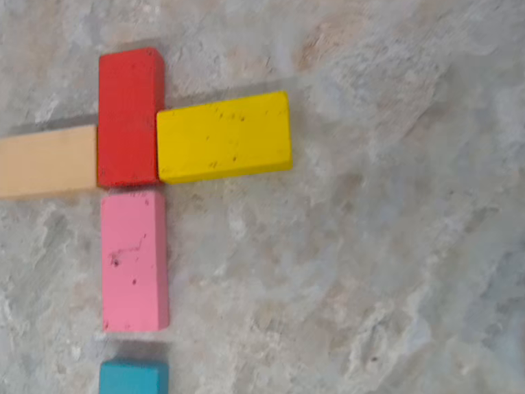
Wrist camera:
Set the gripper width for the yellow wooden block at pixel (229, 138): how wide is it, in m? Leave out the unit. 0.032
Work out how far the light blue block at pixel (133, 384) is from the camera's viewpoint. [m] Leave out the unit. 0.211
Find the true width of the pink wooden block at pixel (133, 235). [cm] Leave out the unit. 3.1
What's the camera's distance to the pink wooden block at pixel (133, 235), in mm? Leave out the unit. 217
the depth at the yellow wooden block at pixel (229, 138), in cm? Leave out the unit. 20.8
